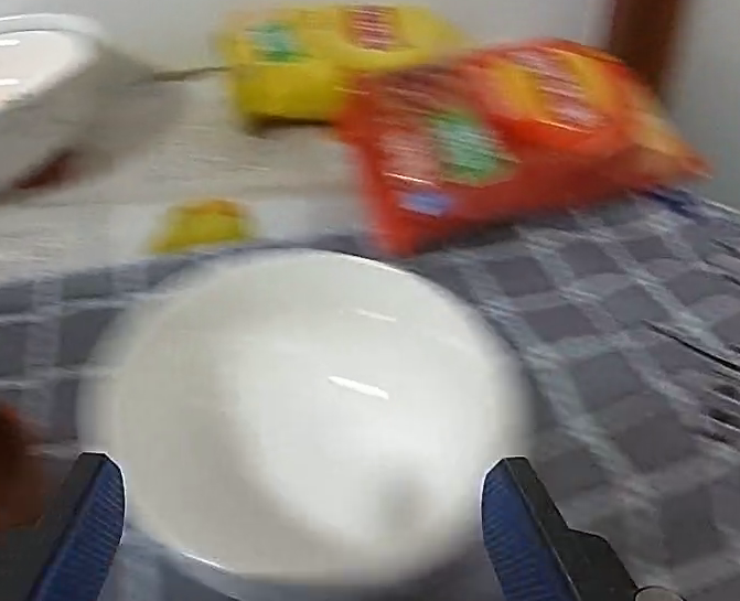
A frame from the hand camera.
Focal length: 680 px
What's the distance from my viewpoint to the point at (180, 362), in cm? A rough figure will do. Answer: The camera is 22 centimetres from the point at (180, 362).
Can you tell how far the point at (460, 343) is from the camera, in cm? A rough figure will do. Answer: The camera is 22 centimetres from the point at (460, 343).
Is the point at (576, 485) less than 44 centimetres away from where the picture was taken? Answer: yes
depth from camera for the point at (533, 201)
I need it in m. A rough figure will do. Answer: Approximately 0.33 metres.
